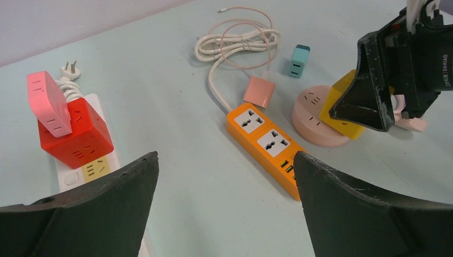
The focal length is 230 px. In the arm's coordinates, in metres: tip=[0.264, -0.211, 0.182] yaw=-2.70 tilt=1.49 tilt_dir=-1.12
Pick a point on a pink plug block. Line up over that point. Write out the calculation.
Pink plug block: pixel (46, 96)
Going straight down, the gripper lands at: (232, 224)
Offset right in the picture ≈ -0.181 m
Offset up in the picture ≈ 0.087 m
Picture right, in the arm's axes = (cos(yaw), sin(yaw)) = (cos(-2.70), sin(-2.70)) = (-0.904, -0.427)
Picture up, in the arm's axes = (-sin(yaw), cos(yaw)) = (0.427, -0.904)
Move = offset right × picture right + offset up × picture up = -0.181 × (-0.904, -0.427) + 0.087 × (0.427, -0.904) = (0.201, -0.001) m
Goal = tip + move = (0.264, -0.211) + (0.201, -0.001) = (0.465, -0.212) m
Length of the move = √(0.201² + (-0.001)²) = 0.201 m
Lined up already (within 0.02 m)? 0.201 ≥ 0.02, so no
